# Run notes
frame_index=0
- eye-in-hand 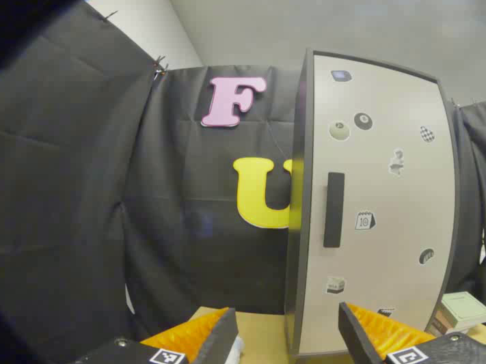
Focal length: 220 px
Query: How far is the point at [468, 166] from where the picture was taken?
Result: approximately 0.754m
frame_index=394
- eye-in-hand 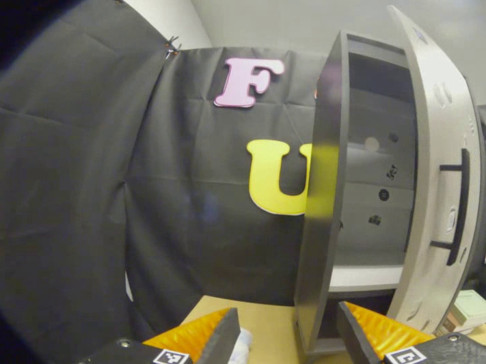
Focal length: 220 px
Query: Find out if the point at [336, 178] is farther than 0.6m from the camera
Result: no
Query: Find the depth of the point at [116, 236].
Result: approximately 0.740m
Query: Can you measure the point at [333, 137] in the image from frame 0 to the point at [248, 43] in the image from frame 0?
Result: approximately 2.518m
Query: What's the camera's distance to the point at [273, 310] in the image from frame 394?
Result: approximately 0.711m
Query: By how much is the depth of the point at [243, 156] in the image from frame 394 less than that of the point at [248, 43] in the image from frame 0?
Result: 1.291m
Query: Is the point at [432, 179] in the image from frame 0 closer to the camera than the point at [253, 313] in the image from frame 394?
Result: yes
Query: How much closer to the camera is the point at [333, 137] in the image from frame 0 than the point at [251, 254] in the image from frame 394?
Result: 0.404m
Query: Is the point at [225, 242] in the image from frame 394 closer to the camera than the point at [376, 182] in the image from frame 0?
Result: no
